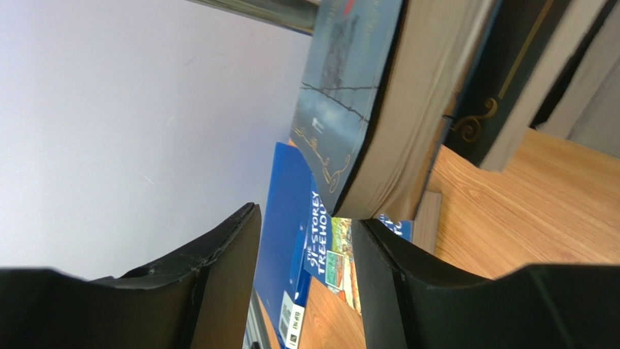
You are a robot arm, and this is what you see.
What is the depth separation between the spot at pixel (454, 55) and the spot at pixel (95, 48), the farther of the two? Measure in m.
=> 0.427 m
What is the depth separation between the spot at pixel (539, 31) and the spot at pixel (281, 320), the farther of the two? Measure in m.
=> 0.446 m
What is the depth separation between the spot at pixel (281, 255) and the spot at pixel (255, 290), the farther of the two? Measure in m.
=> 0.134 m
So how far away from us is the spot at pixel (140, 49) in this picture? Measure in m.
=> 0.534 m
